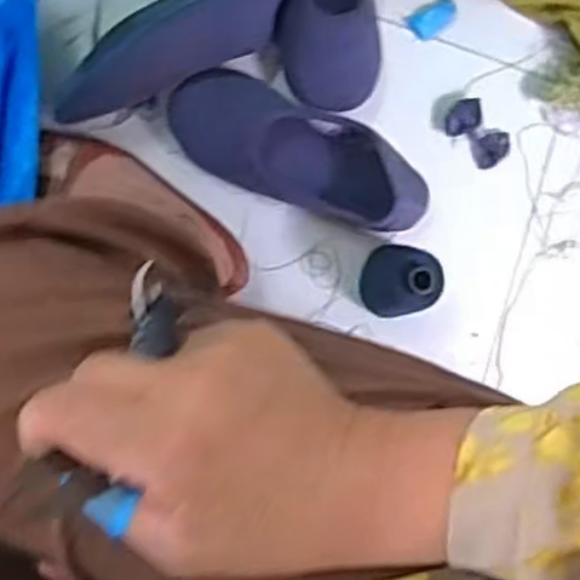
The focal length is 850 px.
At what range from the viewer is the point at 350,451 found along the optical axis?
30.8cm

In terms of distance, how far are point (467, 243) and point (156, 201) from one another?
31.7 centimetres

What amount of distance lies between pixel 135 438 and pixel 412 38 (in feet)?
2.173

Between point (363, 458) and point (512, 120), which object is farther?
point (512, 120)

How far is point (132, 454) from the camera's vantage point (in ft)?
0.950

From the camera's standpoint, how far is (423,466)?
0.305 metres

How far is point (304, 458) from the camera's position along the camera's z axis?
0.302 metres

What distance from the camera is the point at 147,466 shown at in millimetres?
289

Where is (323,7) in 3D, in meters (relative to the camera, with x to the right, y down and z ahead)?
(0.032, -0.269, 0.792)

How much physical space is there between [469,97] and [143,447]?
662 mm

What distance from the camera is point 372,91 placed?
848 millimetres

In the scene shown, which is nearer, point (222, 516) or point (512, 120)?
point (222, 516)

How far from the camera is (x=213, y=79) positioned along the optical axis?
765 mm

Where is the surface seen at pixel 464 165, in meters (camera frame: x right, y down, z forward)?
(0.175, -0.127, 0.858)

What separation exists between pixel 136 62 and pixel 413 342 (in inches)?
14.89

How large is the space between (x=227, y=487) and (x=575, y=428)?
12.1 centimetres

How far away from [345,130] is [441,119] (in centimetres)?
11.0

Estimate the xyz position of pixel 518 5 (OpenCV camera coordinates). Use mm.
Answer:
(230, -287, 845)

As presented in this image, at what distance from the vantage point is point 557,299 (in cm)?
87.7

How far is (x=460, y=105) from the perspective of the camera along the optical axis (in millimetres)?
851

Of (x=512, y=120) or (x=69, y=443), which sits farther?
(x=512, y=120)
